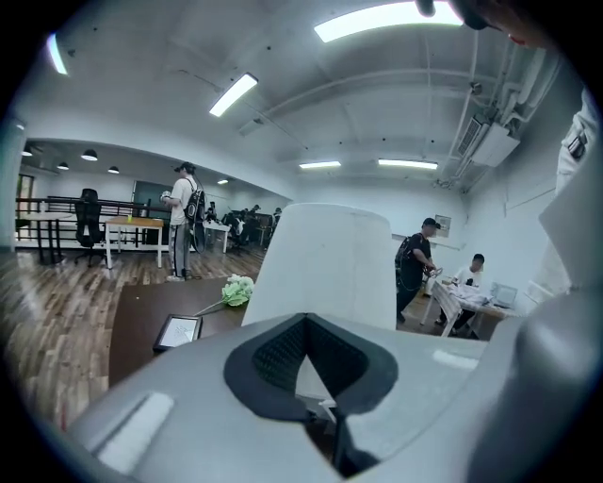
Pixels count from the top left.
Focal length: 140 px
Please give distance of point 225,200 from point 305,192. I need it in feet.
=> 8.8 ft
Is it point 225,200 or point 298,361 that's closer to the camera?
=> Point 298,361
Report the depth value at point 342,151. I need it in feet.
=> 10.5 ft
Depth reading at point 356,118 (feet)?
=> 6.7 ft
